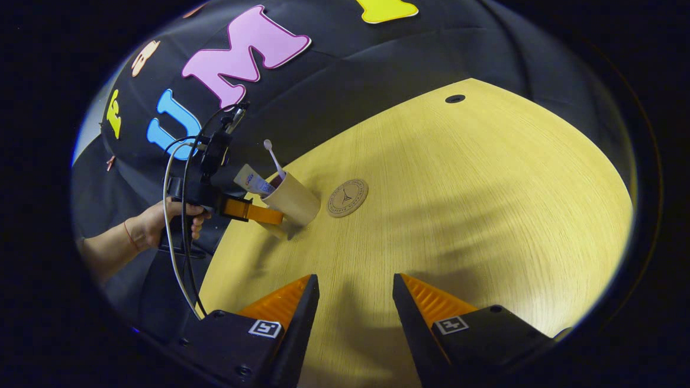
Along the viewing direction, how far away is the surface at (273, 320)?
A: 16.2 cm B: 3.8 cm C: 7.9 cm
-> C: 7.9 cm
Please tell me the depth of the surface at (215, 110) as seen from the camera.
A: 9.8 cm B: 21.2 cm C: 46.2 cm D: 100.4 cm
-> C: 46.2 cm
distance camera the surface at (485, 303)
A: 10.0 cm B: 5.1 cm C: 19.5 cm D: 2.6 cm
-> A: 10.0 cm
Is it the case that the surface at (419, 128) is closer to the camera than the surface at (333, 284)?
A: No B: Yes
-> A: No
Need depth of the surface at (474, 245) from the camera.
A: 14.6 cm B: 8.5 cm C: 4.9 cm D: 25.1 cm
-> A: 14.6 cm
